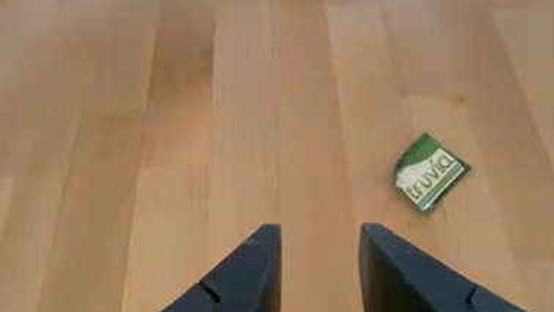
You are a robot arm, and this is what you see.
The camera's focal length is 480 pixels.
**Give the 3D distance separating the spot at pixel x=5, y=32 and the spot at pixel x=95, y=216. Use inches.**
7.7

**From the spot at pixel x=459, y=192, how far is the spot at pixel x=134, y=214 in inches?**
8.3

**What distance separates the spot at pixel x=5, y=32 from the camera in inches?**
14.9

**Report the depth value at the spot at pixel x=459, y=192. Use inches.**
12.4

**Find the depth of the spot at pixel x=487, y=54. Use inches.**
15.1

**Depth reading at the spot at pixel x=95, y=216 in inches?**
11.7

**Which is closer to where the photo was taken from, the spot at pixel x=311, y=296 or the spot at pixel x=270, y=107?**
spot at pixel x=311, y=296

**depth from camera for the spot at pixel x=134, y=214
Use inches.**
11.7

